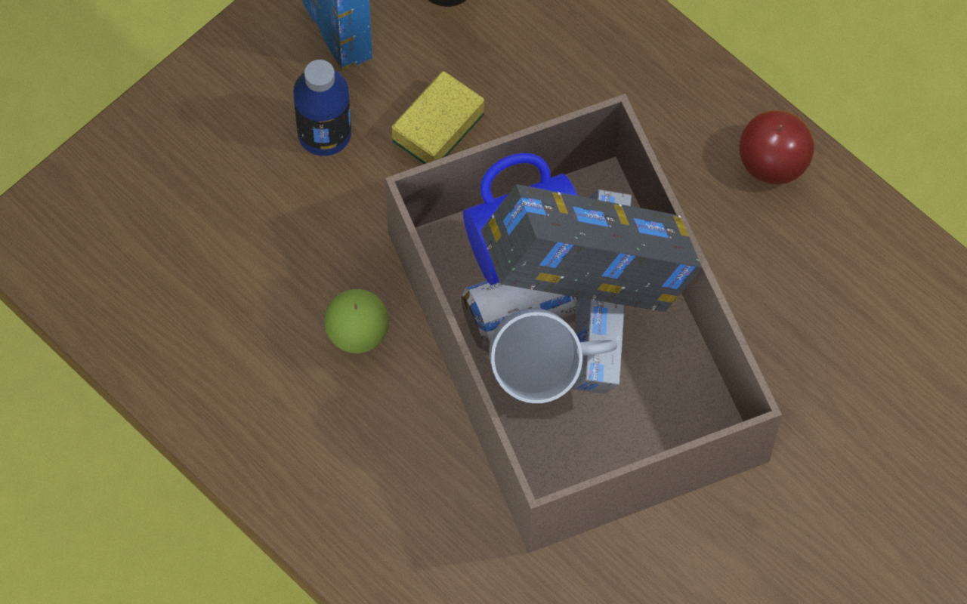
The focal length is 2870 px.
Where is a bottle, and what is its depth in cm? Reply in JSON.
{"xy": [322, 109], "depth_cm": 291.6}
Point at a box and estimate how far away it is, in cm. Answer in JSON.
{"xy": [590, 248], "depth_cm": 271.0}
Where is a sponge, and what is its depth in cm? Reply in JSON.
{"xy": [438, 119], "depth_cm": 298.0}
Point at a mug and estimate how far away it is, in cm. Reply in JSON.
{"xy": [539, 355], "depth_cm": 281.7}
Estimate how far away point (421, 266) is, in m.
2.83
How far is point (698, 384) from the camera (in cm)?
288.7
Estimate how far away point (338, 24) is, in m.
2.96
